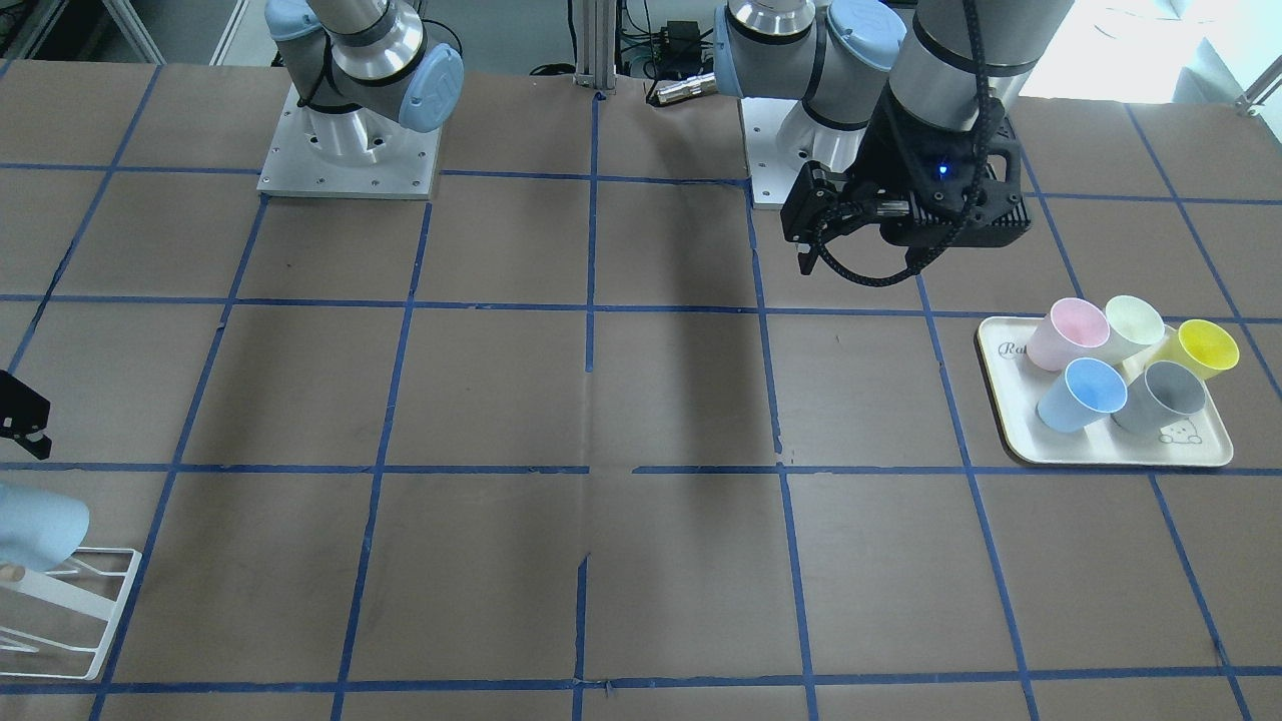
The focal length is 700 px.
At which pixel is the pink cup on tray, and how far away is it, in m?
(1073, 325), 0.936 m
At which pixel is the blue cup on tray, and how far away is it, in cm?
(1089, 391), 89.5 cm
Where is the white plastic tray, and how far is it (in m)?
(1202, 437), 0.909 m
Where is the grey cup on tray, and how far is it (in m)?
(1164, 392), 0.888 m
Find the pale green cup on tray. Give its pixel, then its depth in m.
(1133, 325), 0.937 m
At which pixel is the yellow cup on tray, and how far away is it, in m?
(1199, 344), 0.923 m
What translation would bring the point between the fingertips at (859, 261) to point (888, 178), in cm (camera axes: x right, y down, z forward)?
-1.7, -3.7, -11.8
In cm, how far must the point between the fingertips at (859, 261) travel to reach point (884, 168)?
12.9
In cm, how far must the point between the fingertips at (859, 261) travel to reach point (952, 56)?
21.4
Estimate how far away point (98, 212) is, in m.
1.012
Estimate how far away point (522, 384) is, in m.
0.907
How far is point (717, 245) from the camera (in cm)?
103.8
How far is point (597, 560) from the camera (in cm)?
79.8
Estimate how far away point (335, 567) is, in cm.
78.1
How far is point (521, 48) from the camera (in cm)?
227.3
